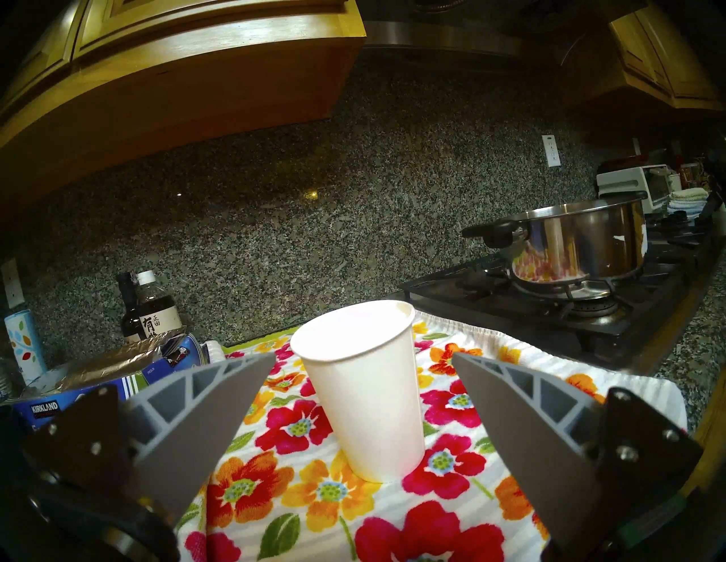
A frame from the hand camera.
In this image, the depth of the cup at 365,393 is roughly 15 cm.
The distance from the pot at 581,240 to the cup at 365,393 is 29 cm.
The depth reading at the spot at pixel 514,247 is 35 cm.
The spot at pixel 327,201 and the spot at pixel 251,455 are 55 cm apart.
